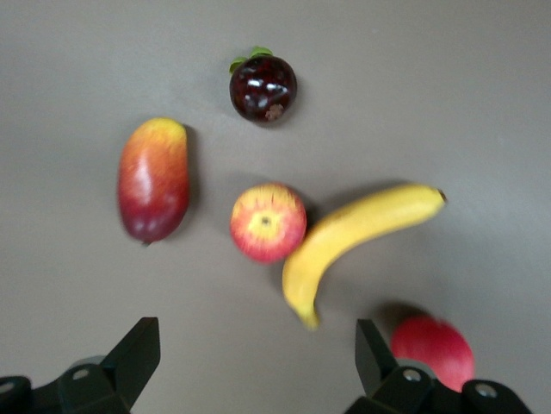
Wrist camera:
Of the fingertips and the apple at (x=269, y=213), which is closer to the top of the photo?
The apple at (x=269, y=213).
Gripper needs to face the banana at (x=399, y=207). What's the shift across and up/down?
Right by 121mm, up by 52mm.
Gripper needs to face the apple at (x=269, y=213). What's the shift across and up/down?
Right by 2mm, up by 49mm.
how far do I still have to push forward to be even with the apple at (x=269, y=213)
Approximately 130mm.
